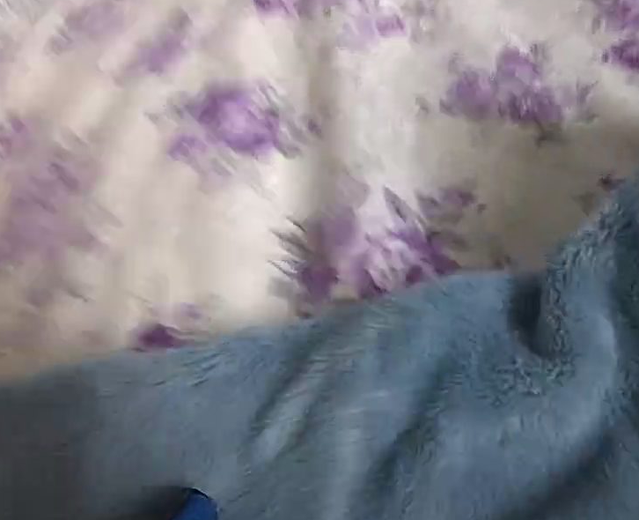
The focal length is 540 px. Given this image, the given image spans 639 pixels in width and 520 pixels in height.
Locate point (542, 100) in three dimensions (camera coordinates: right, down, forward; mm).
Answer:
(71, -56, 165)

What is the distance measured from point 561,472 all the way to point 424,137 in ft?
0.376

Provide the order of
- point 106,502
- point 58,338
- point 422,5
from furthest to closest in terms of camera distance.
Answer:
point 422,5 > point 58,338 > point 106,502

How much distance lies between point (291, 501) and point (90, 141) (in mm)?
171

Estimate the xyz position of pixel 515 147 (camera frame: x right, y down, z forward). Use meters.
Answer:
(0.058, -0.036, 0.157)

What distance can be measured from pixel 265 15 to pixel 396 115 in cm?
9.4

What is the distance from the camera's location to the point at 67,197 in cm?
18.8

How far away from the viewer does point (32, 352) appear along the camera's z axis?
0.148 m

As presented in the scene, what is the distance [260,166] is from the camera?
172 millimetres

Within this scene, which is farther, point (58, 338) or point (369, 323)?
point (58, 338)

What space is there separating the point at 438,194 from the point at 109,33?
21.8cm

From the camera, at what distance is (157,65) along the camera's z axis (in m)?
0.222

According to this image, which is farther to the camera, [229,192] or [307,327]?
[229,192]

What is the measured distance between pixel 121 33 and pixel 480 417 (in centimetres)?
26.4

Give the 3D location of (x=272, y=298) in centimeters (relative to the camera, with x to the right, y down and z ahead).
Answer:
(-1.2, 1.0, 14.1)

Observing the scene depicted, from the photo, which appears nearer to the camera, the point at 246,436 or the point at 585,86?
the point at 246,436

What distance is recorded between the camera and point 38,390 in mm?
122

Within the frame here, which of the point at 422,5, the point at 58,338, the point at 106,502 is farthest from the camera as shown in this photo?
the point at 422,5

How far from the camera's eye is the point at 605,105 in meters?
0.158

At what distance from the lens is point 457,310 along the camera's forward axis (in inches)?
4.26

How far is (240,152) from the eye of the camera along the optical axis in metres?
0.176

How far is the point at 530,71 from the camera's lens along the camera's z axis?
174 millimetres

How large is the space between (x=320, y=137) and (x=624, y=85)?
0.346 ft
